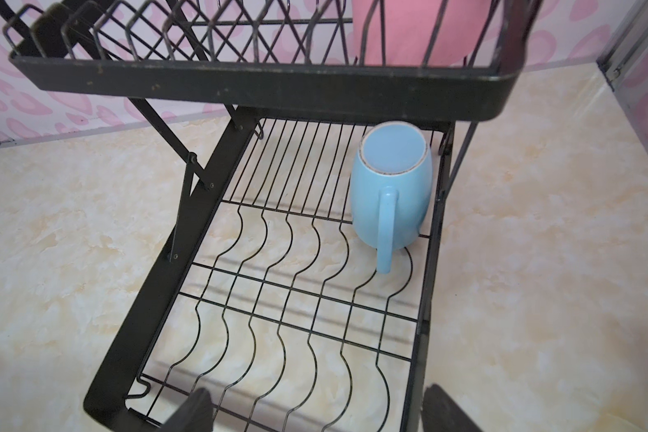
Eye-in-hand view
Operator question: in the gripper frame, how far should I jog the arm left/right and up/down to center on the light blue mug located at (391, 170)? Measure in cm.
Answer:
6.2 cm right, 3.8 cm up
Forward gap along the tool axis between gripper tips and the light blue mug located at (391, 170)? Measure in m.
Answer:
0.166 m
